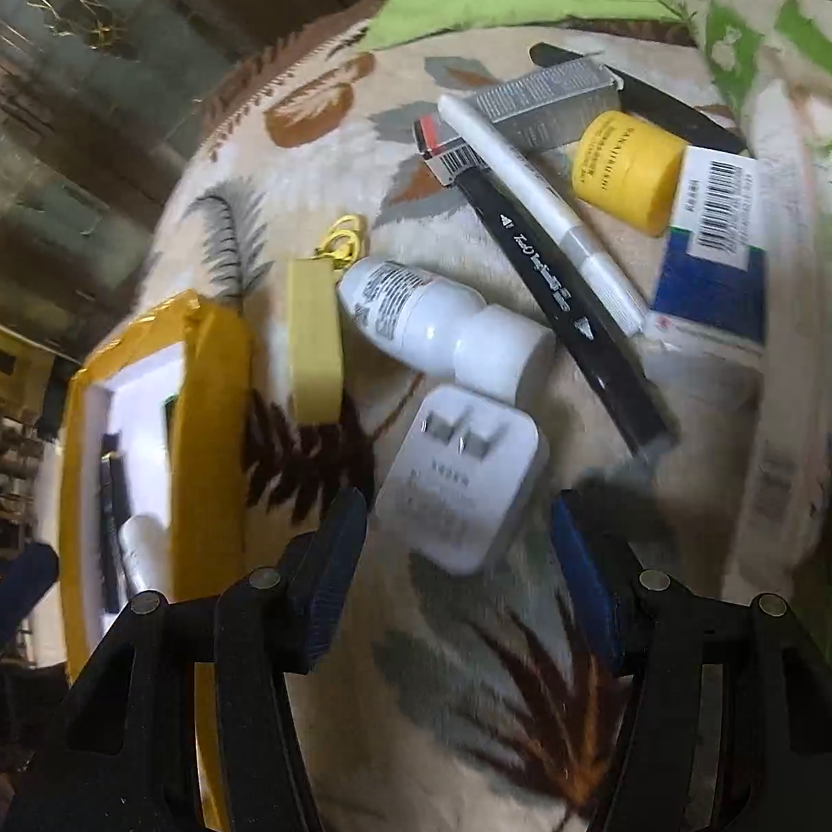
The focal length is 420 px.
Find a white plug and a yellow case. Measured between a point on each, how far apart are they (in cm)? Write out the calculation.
White plug: at (462, 485), depth: about 12.0 cm
Yellow case: at (315, 340), depth: about 13.8 cm
Gap in the image plane: about 6.7 cm
Depth gap = 13.8 - 12.0 = 1.8 cm
Distance = sqrt(gap in the image plane^2 + depth gap^2) = sqrt(6.7^2 + 1.8^2) = 6.9 cm
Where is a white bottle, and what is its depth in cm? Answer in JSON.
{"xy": [448, 323], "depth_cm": 13.2}
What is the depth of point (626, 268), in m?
0.138
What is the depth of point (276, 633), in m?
0.066
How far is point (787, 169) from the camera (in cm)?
6.8
